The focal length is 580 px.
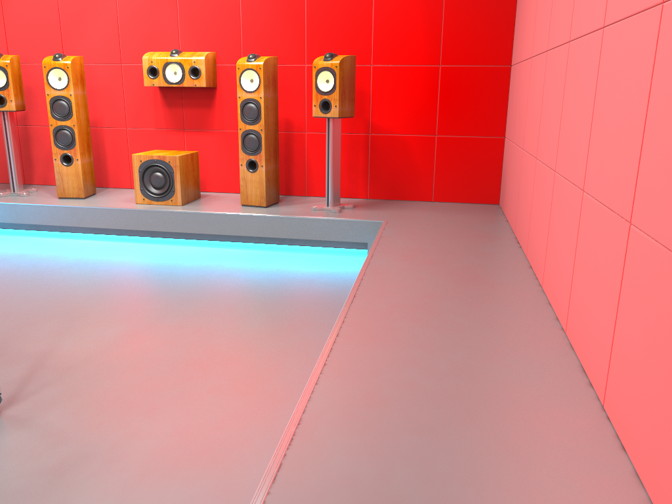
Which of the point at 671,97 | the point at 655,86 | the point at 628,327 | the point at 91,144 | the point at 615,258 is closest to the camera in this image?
the point at 671,97

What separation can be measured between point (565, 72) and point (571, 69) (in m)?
0.11

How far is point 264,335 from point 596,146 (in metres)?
1.56

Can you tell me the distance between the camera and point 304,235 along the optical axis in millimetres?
3899

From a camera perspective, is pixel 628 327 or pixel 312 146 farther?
pixel 312 146

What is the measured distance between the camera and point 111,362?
2.32 m

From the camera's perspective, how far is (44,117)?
486 cm

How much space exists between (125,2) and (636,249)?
4357 millimetres

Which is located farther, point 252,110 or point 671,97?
point 252,110

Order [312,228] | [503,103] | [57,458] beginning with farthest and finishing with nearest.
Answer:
[503,103], [312,228], [57,458]

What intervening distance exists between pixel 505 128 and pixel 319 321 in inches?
92.2

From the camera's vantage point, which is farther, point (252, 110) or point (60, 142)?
point (60, 142)

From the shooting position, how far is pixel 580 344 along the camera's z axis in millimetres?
1814

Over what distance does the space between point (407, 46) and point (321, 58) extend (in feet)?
2.39

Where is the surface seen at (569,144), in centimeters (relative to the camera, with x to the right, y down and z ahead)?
(86, -40, 214)

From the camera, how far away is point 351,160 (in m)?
4.51

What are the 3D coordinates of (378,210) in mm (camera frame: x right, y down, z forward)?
(305, -296, 4134)

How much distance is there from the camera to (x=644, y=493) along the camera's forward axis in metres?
1.21

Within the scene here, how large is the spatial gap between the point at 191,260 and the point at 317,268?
2.71ft

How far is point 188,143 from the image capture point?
4.71 m

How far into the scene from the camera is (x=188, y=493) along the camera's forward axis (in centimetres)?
157

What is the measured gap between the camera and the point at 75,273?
3438 mm

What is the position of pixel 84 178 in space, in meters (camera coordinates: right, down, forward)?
(-1.90, -0.56, 4.41)
